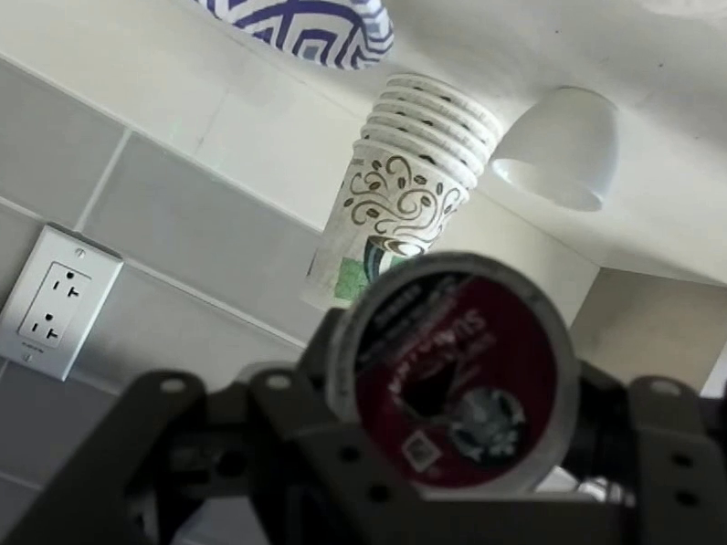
Measured from the camera, the small white cup at (563, 143) is fourteen inches away.
Out of the surface at (405, 494) and the single-serve coffee pod at (458, 375), the one further from the camera is the single-serve coffee pod at (458, 375).
The photo places the blue-and-white patterned bowl at (292, 15) at a depth of fifteen inches.
In this photo, of the surface at (435, 339) and the surface at (457, 90), the one closer to the camera is the surface at (435, 339).
The z-distance from the camera to the surface at (525, 416) is six inches.
The depth of the surface at (314, 283) is eighteen inches.
